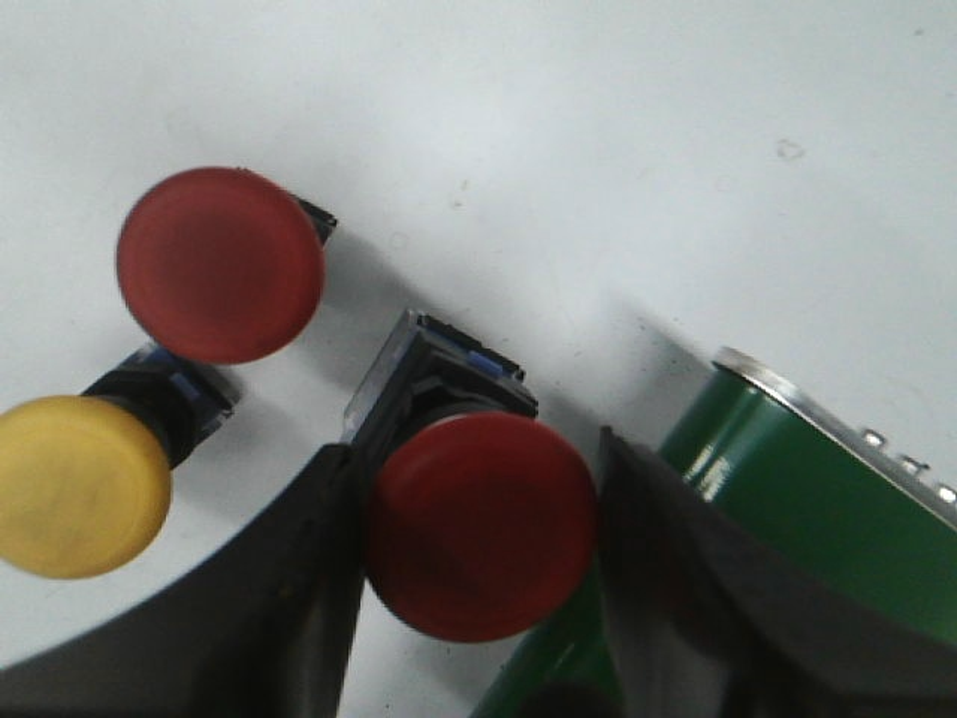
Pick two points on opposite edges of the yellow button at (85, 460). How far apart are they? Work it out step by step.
True size ≈ 3.6 cm
Edges: (85, 397), (85, 576)
Size in the image = 576 - 397 = 179 px
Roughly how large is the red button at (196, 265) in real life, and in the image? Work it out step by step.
True size ≈ 3.8 cm
Edges: (117, 265), (323, 265)
Size in the image = 323 - 117 = 206 px
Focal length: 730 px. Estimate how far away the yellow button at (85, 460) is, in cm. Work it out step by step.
Depth = focal length * true size / size in the image = 730 * 3.6 / 179 = 14.7 cm
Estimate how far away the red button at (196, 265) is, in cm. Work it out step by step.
Depth = focal length * true size / size in the image = 730 * 3.8 / 206 = 13.5 cm
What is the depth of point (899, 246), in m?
0.250
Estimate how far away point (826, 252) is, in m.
0.245
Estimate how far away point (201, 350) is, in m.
0.145
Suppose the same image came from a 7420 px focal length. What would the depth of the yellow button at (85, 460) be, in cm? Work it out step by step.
Depth = focal length * true size / size in the image = 7420 * 3.6 / 179 = 149.2 cm
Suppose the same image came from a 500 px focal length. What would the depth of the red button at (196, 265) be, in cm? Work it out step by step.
Depth = focal length * true size / size in the image = 500 * 3.8 / 206 = 9.2 cm
